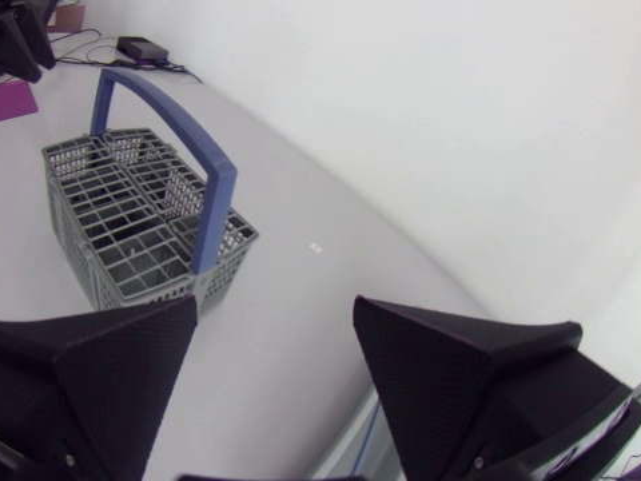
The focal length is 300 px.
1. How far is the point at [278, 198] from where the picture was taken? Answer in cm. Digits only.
56.8
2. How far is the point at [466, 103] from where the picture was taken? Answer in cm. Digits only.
54.4
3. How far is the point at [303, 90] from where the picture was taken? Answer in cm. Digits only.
71.7
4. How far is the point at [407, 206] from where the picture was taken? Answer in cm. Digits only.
69.9
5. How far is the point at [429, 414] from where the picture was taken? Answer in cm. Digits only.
6.8
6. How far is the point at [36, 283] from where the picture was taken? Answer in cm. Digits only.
22.3
